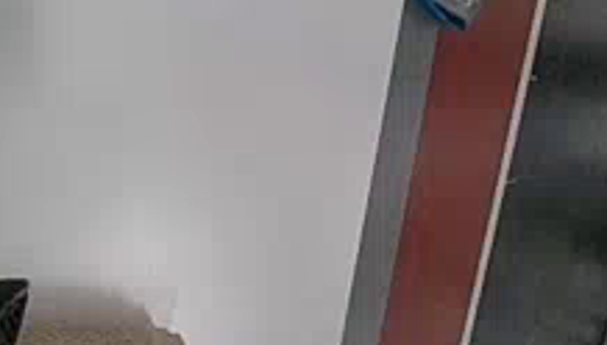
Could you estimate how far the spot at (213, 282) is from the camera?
38.3 centimetres
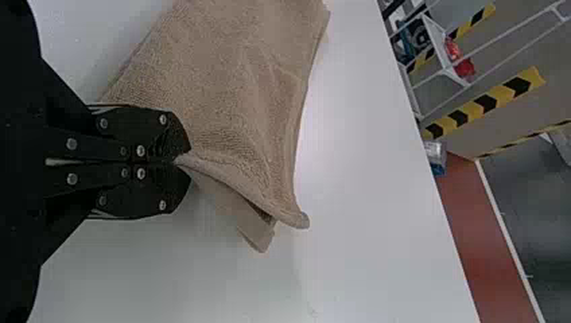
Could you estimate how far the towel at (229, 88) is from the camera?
27.5 centimetres
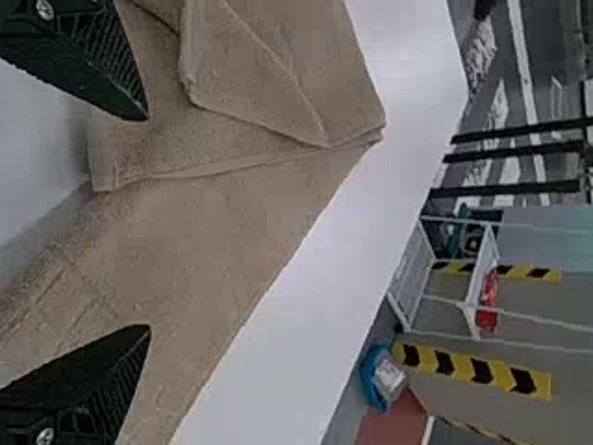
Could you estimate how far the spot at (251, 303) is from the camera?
36.2 centimetres
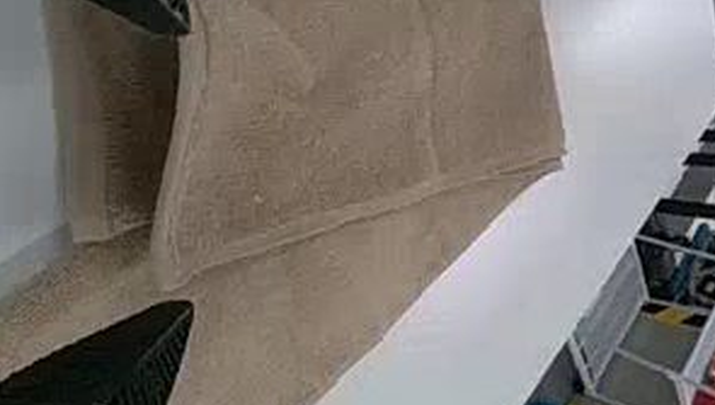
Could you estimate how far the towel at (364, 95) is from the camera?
31.8 centimetres
